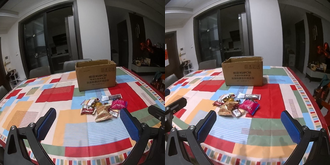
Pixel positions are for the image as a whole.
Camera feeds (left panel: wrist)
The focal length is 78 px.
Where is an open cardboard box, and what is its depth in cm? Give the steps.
Location: (95, 75)
Edges: (76, 77), (116, 72)
Apparent size = √((116 − 76)² + (77 − 72)²) = 40 px
Real size ≈ 23.2 cm
Distance from the camera = focal length × real size ÷ apparent size = 78 × 23.2 ÷ 40 = 45.2 cm
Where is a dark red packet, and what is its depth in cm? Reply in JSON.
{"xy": [87, 110], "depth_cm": 31.6}
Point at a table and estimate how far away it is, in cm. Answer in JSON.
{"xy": [25, 101], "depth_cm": 42.4}
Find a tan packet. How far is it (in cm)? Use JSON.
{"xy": [103, 113], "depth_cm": 27.1}
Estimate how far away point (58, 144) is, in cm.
19.7
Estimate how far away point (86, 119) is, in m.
0.294
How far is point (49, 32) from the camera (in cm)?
274.6
